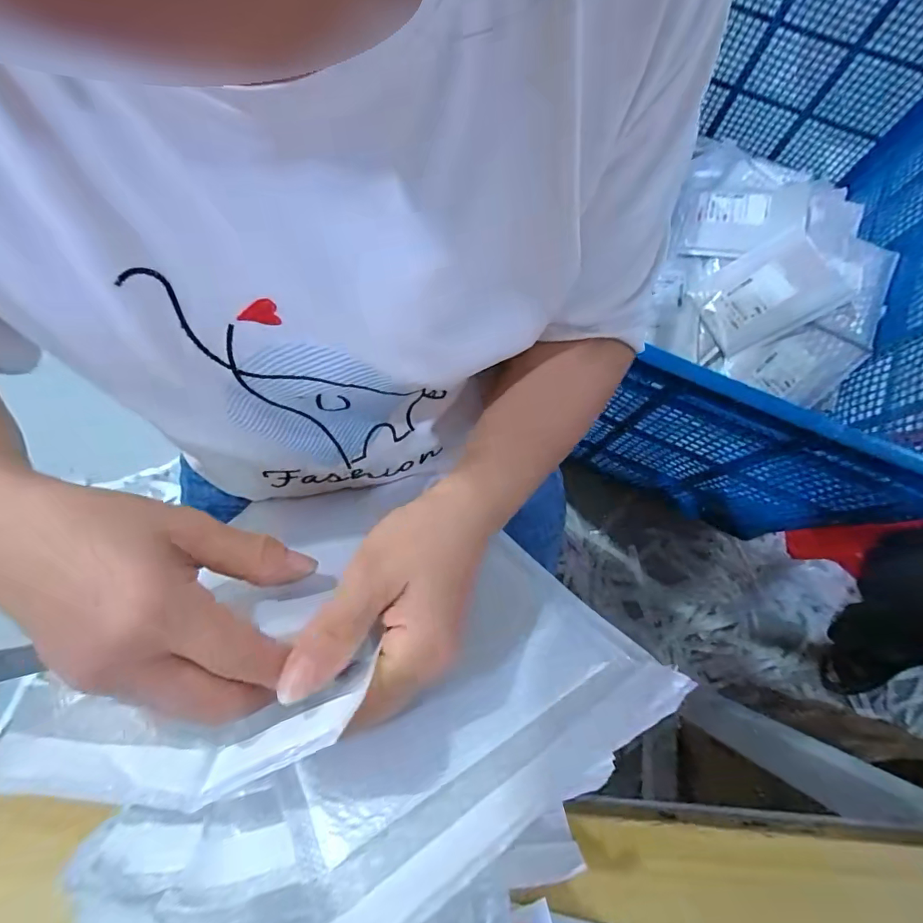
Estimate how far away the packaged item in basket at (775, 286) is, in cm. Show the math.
Edges: (711, 335), (839, 267)
Real span ≈ 27.7 cm
Apparent span = √((839 - 711)² + (335 - 267)²) = 145 px
Focal length ≈ 460 px
Distance = focal length · real span / apparent span = 460 · 27.7 / 145 = 87.9 cm
